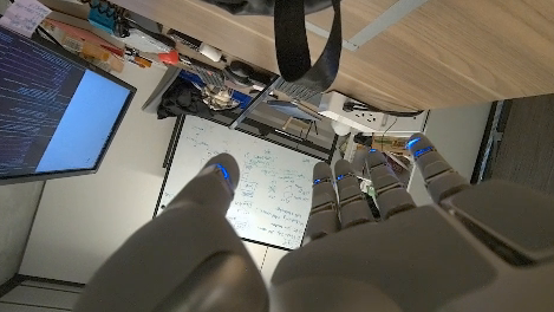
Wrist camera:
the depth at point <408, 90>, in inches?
16.7 inches from the camera.

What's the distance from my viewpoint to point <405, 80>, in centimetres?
I'd estimate 39.3 centimetres.

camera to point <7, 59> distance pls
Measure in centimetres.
Around 64.8 centimetres.

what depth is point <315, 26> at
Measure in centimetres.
Maybe 34.3 centimetres.

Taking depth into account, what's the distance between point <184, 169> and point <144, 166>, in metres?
Estimated: 0.406 metres.

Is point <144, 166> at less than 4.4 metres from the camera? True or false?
true

